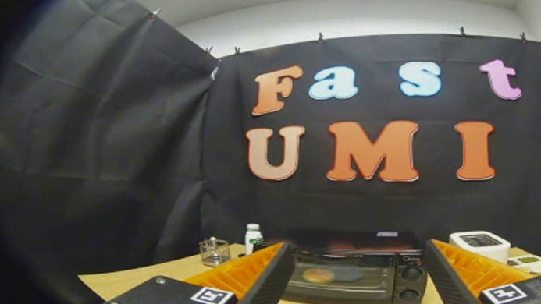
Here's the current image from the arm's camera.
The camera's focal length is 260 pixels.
point column 512, row 50 camera distance - 654 mm
depth at point column 247, row 181 - 1173 mm
far object point column 170, row 31 vs point column 524, row 165 - Point column 170, row 31
point column 313, row 108 depth estimate - 1055 mm
